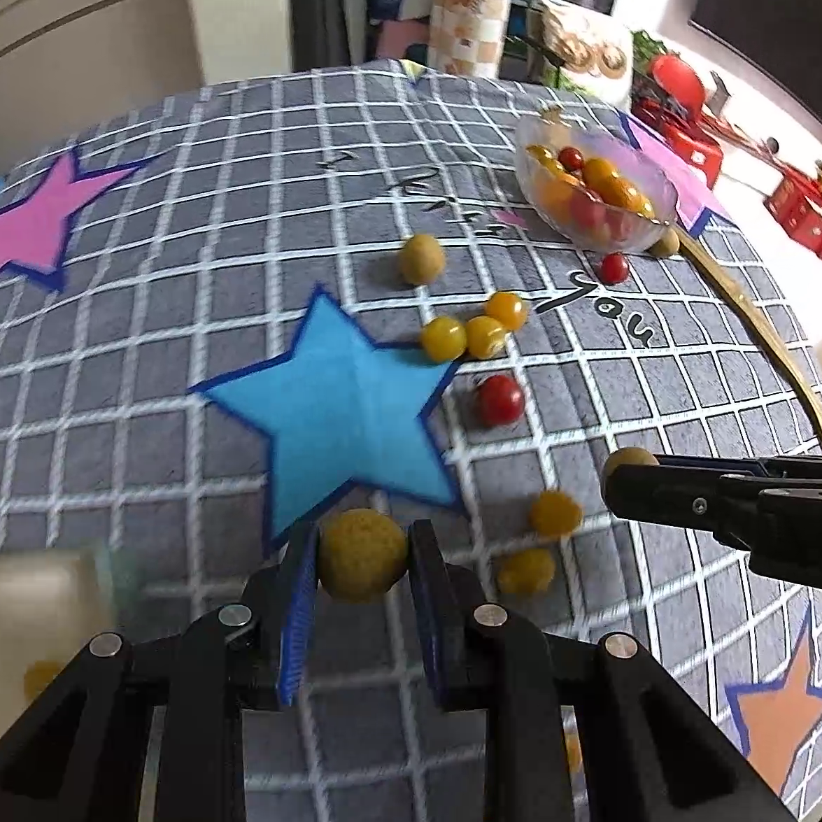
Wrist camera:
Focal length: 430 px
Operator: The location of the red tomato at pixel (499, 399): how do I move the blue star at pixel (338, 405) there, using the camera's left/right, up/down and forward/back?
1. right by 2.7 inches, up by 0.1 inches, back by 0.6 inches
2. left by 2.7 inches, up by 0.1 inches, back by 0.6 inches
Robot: 1
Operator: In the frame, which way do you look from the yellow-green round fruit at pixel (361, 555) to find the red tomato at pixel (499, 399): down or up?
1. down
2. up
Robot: 2
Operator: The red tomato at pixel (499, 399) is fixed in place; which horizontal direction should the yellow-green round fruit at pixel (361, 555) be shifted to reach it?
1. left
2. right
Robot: 2
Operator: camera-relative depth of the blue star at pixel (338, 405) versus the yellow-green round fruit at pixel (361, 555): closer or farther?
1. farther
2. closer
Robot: 1
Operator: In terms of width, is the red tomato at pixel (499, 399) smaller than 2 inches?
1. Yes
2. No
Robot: 1
